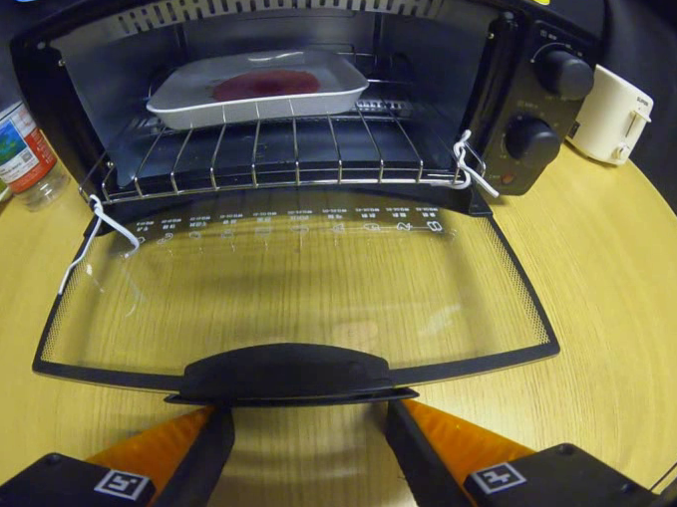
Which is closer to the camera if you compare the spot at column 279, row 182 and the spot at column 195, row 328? The spot at column 195, row 328
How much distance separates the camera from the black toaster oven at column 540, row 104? 14.9 cm
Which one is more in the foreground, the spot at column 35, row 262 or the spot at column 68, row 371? The spot at column 68, row 371
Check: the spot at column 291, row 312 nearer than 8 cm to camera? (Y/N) N
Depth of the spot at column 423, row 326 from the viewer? 17.2 cm
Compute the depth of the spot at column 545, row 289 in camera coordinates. 19.4 cm
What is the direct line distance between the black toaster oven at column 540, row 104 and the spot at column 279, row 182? 18.0 cm
